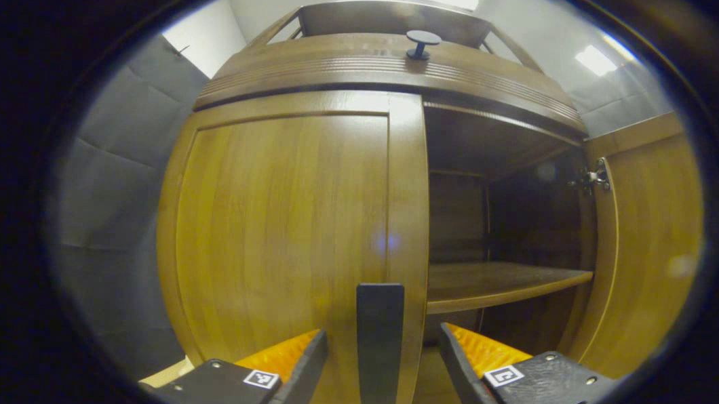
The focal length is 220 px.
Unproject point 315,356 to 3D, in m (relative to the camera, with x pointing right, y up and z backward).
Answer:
(-0.030, -0.108, -0.101)

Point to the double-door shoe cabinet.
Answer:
(377, 68)

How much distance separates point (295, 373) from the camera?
0.07 m

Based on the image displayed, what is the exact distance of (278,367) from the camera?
0.07 m

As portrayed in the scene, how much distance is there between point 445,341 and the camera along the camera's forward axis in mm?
113

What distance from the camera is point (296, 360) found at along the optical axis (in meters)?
0.09

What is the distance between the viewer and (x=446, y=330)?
120mm

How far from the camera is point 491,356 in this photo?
0.237 feet

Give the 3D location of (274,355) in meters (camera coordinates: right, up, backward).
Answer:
(-0.051, -0.097, -0.087)

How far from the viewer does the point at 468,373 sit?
62 mm

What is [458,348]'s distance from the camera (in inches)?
3.55

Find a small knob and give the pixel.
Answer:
(422,43)
